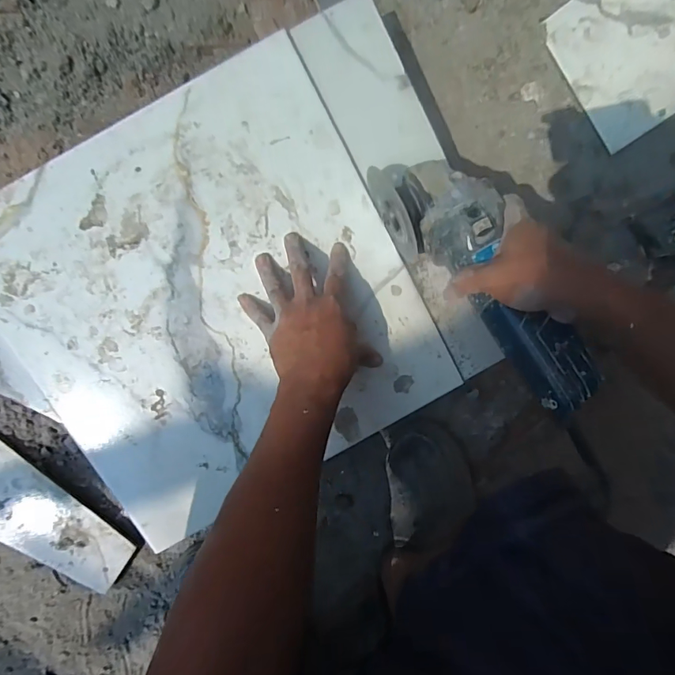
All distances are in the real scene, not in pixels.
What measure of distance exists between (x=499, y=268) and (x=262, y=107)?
287 millimetres

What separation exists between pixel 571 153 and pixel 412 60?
0.218 m

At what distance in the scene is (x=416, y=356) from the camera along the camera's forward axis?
0.502 m

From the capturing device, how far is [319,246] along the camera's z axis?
48.6 cm

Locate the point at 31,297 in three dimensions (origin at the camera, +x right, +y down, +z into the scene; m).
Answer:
(-0.309, -0.037, 0.476)

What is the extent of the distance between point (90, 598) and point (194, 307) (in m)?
0.450

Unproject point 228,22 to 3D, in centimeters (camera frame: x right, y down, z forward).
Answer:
(-12.2, -35.2, 55.5)

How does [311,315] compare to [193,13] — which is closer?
[311,315]

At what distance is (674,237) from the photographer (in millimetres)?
577

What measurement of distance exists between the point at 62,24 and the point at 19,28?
49mm

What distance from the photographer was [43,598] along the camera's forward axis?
594 mm

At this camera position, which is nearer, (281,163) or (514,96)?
(281,163)

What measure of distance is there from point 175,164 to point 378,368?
29.2cm

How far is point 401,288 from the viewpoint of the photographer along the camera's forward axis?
0.495m

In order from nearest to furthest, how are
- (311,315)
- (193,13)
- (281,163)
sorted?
(311,315) < (281,163) < (193,13)

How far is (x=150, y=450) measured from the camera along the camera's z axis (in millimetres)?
493

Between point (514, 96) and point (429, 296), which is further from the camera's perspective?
point (514, 96)

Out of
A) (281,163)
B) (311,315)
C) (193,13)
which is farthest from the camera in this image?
(193,13)

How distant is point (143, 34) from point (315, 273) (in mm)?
345

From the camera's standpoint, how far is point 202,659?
23.1 cm

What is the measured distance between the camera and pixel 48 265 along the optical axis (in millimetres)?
474

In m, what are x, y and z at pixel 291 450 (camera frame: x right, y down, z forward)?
(-0.033, 0.086, 0.333)

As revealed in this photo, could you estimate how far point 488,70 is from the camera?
1.847 feet
